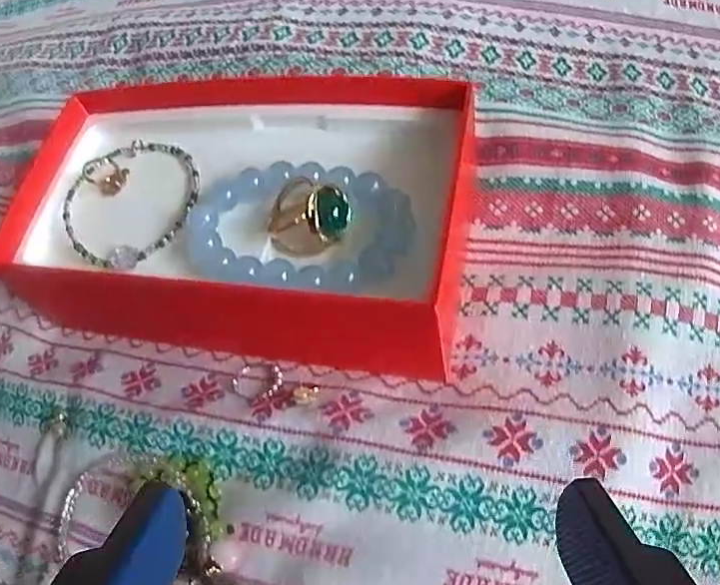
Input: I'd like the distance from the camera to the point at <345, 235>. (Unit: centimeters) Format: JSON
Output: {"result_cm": 20.7}
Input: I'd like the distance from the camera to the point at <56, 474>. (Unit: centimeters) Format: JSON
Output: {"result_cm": 21.8}
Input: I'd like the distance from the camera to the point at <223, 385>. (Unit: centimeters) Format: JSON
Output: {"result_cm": 22.6}
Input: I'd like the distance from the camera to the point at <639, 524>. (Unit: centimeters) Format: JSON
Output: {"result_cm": 17.5}
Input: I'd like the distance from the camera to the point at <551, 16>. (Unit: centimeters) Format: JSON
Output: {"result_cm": 30.1}
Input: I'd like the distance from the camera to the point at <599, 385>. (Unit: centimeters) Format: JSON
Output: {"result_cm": 19.8}
